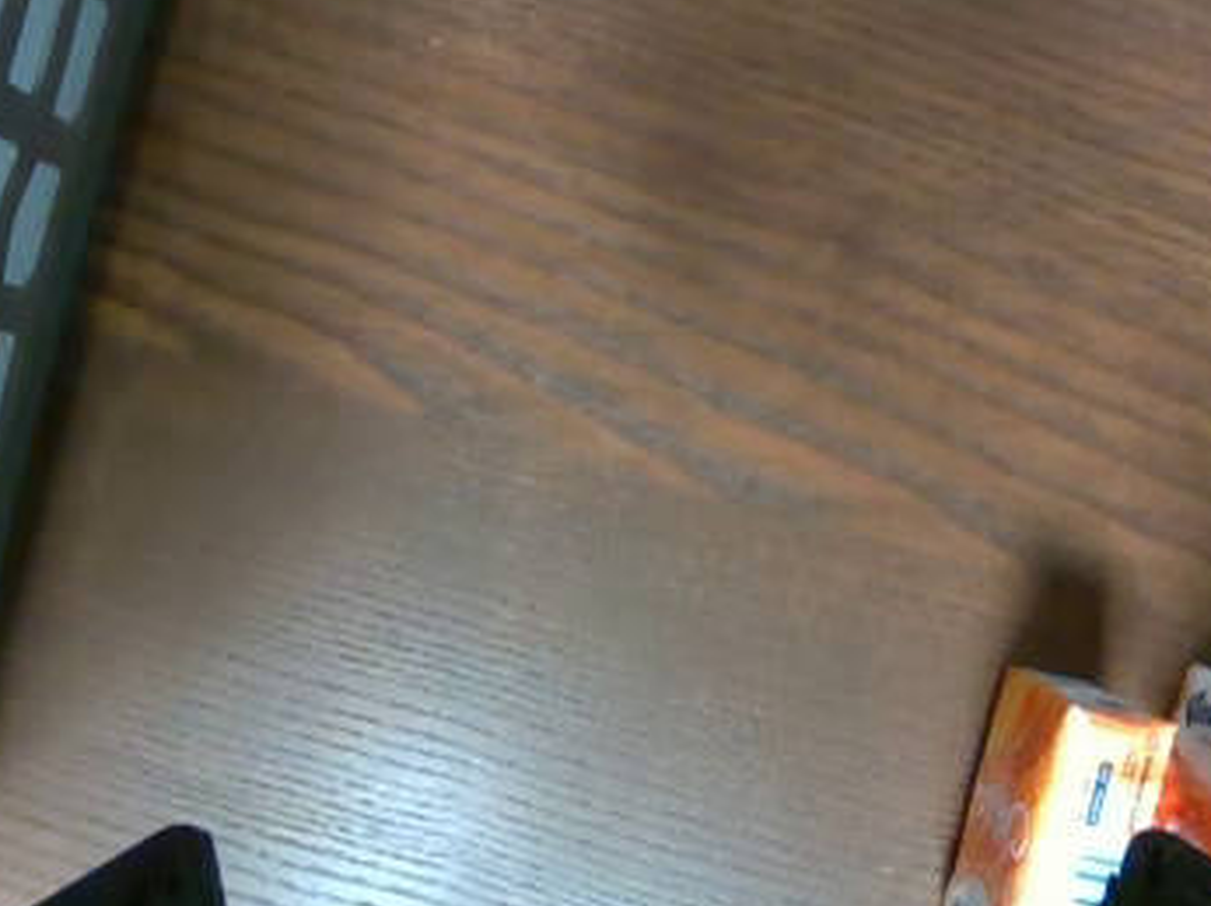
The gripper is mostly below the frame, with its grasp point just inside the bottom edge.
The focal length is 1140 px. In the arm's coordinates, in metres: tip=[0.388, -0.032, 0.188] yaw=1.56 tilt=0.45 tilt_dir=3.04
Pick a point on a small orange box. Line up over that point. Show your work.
Small orange box: pixel (1072, 771)
Spot straight below the gripper: (614, 617)
Gap right in the picture: about 0.097 m
Gap up in the picture: about -0.026 m
Picture right, in the arm's axes = (cos(yaw), sin(yaw)) = (cos(1.56), sin(1.56)) = (0.011, 1.000)
Picture up, in the arm's axes = (-sin(yaw), cos(yaw)) = (-1.000, 0.011)
Move = gap right * picture right + gap up * picture up = 0.097 * (0.011, 1.000) + (-0.026) * (-1.000, 0.011) = (0.027, 0.097) m
Goal = tip + move = (0.388, -0.032) + (0.027, 0.097) = (0.415, 0.065) m
Length of the move = sqrt(0.027^2 + 0.097^2) = 0.101 m
Lined up to begin with (within 0.02 m)? 0.101 >= 0.02, so no
